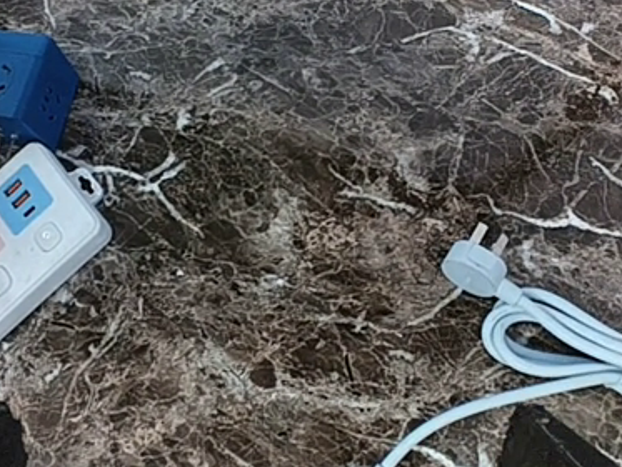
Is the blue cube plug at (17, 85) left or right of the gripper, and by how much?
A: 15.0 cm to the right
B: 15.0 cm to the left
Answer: B
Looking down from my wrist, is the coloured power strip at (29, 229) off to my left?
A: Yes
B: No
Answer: A
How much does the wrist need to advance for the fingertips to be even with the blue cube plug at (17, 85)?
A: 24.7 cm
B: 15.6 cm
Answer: A
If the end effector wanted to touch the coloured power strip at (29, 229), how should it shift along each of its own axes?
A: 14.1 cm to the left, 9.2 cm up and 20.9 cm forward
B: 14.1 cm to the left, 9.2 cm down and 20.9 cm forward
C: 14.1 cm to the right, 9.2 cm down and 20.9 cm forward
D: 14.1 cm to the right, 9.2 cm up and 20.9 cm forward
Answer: B
